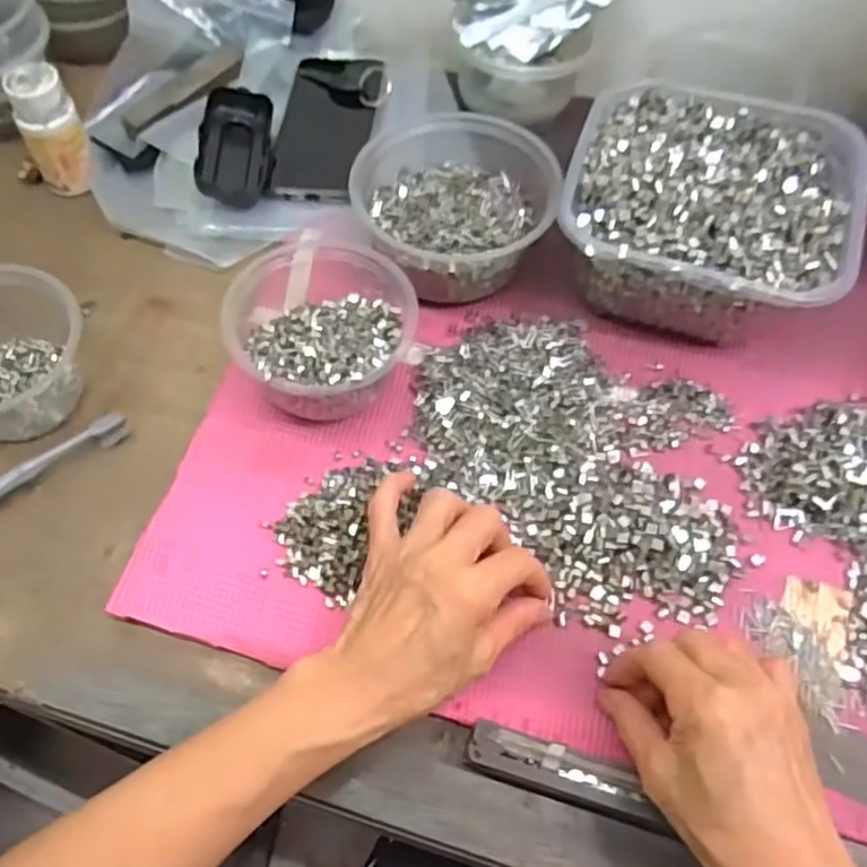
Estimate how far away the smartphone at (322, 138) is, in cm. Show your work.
Edge pixels: (349, 60), (306, 199)
Real span parallel to the image plane ≈ 11.7 cm
Span in the image = √((349 − 306)² + (199 − 60)²) = 145 px
Focal length ≈ 720 px
Depth = focal length × real span ÷ span in the image = 720 × 11.7 ÷ 145 = 58.1 cm
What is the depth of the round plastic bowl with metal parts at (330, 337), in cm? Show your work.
Edge pixels: (220, 324), (417, 324)
Real span parallel to the image plane ≈ 12.5 cm
Span in the image = 417 − 220 = 197 px
Depth = focal length × real span ÷ span in the image = 720 × 12.5 ÷ 197 = 45.7 cm
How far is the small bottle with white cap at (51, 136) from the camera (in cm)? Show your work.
Edge pixels: (24, 63), (80, 195)
Real span parallel to the image plane ≈ 10.8 cm
Span in the image = √((80 − 24)² + (195 − 63)²) = 143 px
Depth = focal length × real span ÷ span in the image = 720 × 10.8 ÷ 143 = 54.4 cm
